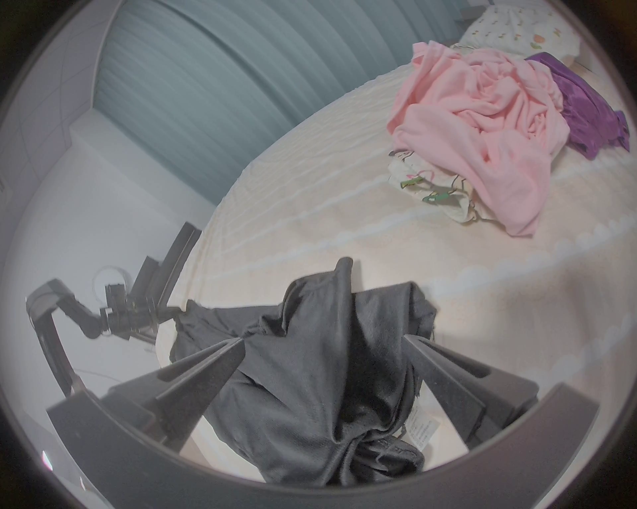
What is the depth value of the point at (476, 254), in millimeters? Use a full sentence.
The point at (476, 254) sits 102 millimeters from the camera.
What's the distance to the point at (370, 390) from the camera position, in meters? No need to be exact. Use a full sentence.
The point at (370, 390) is at a depth of 0.10 meters.
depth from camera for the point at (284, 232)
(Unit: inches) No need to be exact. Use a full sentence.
The range from the camera to the point at (284, 232) is 11 inches.
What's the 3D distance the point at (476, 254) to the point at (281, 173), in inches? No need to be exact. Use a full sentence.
The Euclidean distance from the point at (476, 254) to the point at (281, 173) measures 21 inches.
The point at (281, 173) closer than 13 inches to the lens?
no
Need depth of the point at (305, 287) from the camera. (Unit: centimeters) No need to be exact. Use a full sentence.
Seen from the camera, the point at (305, 287) lies at a depth of 18 centimeters.
